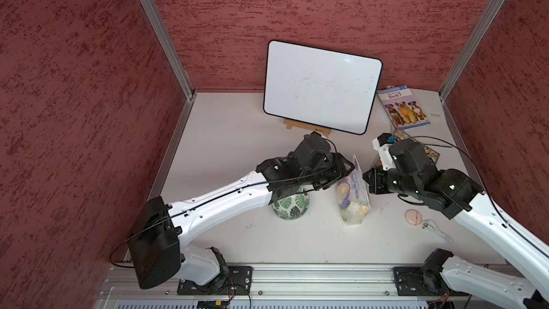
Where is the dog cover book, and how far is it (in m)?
(405, 112), 1.131 m
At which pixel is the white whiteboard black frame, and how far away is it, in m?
(332, 92), 0.975 m
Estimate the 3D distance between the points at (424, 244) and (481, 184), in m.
0.372
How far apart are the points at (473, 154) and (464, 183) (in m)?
0.684
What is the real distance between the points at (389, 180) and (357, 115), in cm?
39.5
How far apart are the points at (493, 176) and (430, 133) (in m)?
0.259
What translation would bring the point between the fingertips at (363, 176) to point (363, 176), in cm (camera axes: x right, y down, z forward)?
-0.2, -0.1, -0.7
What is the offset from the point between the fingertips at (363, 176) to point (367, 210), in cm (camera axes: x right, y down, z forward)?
1.8, 10.8, 3.7
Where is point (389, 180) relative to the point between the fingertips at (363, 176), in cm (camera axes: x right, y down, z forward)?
3.4, -1.5, -11.9
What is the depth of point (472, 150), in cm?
107.1
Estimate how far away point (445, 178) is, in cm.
50.9
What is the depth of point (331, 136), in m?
1.073
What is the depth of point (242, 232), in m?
0.840
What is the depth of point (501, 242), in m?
0.447
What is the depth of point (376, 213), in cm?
88.1
